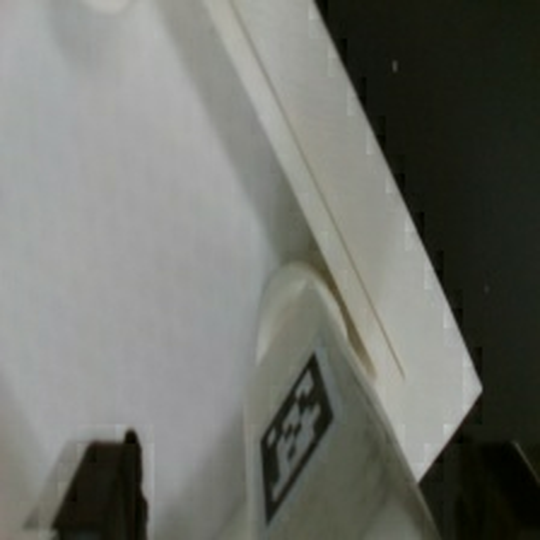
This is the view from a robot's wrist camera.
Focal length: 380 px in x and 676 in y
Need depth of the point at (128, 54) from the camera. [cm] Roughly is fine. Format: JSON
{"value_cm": 15}
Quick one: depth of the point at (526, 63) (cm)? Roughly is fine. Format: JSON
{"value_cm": 16}
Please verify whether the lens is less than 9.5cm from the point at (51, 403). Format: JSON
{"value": false}
